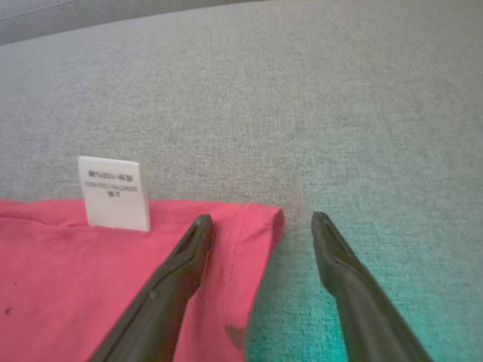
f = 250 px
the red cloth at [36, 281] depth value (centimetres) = 10
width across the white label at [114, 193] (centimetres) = 3
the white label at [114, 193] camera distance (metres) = 0.10
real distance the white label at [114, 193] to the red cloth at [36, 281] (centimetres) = 5
